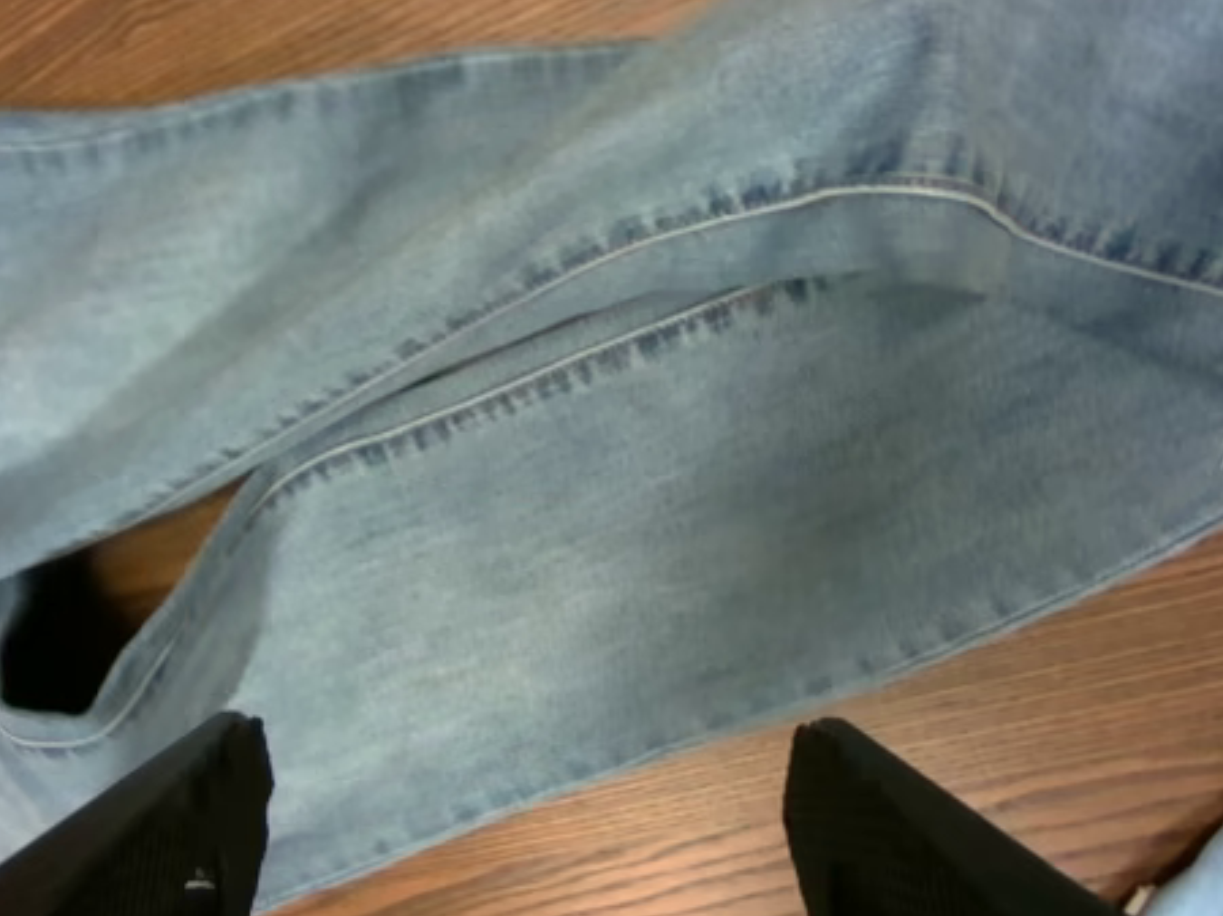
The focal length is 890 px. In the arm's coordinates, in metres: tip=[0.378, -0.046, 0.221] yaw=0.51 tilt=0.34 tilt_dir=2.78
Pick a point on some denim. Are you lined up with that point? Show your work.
Denim: pixel (729, 349)
Spot straight below the gripper: (672, 431)
Error right in the image ≈ 0.019 m
Error up in the image ≈ 0.030 m
Image right, in the arm's axes = (cos(yaw), sin(yaw)) = (cos(0.51), sin(0.51)) = (0.873, 0.488)
Image up, in the arm's axes = (-sin(yaw), cos(yaw)) = (-0.488, 0.873)
Move = error right × image right + error up × image up = 0.019 × (0.873, 0.488) + 0.030 × (-0.488, 0.873) = (0.002, 0.035) m
New position = tip + move = (0.378, -0.046) + (0.002, 0.035) = (0.380, -0.011) m
Length of the move = √(0.002² + 0.035²) = 0.035 m
Lined up (within 0.02 m)? 0.035 ≥ 0.02, so no
